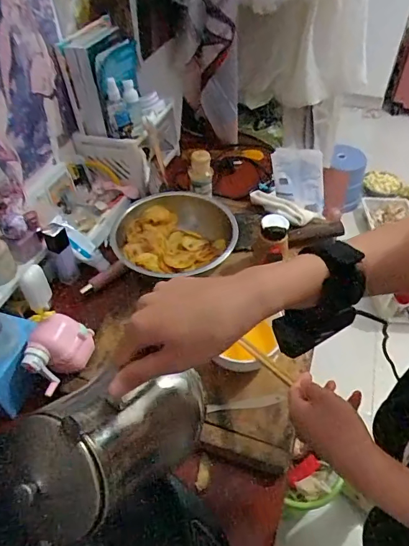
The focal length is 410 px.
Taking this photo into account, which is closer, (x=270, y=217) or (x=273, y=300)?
(x=273, y=300)

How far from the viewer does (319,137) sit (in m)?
1.524

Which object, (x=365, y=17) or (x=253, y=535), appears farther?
(x=365, y=17)

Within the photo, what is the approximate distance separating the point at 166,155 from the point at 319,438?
32.54 inches

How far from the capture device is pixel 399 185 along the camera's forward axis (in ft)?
7.325

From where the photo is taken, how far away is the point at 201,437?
0.543 metres

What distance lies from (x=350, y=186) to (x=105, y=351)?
1.798 meters

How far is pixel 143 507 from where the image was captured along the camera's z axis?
1.666 ft

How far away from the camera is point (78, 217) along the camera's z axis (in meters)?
0.831

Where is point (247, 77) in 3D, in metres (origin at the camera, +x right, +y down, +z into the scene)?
(0.121, -0.554, 1.156)

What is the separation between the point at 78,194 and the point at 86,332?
0.379 meters

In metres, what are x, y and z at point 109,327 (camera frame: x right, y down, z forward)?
(-0.154, 0.089, 0.664)

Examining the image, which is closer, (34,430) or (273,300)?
(273,300)

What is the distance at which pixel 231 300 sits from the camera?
0.278 meters

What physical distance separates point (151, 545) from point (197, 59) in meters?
1.033

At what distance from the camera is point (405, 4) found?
91.12 inches

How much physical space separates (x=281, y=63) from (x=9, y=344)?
1.064 metres

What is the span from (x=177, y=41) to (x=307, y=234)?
71.5cm

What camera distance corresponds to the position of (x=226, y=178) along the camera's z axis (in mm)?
1041

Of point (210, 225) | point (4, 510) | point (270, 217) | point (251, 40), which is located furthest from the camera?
point (251, 40)

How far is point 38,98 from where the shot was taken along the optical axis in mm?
755

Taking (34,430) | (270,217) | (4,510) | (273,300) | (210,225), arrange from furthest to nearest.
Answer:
1. (210,225)
2. (270,217)
3. (34,430)
4. (4,510)
5. (273,300)

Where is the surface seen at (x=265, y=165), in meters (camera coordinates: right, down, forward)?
(0.157, -0.277, 1.055)
